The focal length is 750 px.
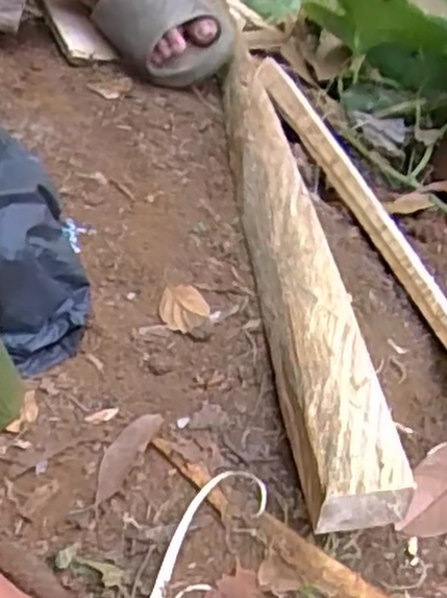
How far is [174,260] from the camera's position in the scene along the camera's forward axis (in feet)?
2.401

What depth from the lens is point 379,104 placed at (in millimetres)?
948

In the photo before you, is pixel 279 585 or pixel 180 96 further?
pixel 180 96

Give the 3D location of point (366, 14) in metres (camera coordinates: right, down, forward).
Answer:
(0.180, -0.357, 0.982)

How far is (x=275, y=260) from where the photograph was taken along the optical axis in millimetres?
653

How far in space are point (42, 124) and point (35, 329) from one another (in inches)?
13.89

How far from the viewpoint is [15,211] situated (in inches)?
23.79

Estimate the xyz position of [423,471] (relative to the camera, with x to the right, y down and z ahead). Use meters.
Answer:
(0.154, 0.132, 0.565)

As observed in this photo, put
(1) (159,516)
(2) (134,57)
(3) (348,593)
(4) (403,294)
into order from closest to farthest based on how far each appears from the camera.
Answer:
(3) (348,593) → (1) (159,516) → (4) (403,294) → (2) (134,57)

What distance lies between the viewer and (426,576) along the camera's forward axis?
506 mm

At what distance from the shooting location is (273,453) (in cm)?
57.6

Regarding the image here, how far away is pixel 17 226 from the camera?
60.3 centimetres

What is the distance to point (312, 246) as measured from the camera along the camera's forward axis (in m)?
0.655

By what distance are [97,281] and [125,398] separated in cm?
15.0

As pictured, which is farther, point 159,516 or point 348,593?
point 159,516

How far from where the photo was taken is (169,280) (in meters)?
0.719

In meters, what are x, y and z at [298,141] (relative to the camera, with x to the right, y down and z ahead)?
(0.087, -0.180, 0.888)

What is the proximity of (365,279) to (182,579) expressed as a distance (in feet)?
1.065

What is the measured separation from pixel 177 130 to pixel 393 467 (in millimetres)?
543

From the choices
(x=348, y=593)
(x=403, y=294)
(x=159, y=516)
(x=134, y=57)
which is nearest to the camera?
(x=348, y=593)

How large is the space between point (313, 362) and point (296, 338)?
0.095ft

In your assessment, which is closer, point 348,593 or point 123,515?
point 348,593

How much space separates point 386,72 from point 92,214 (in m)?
0.457
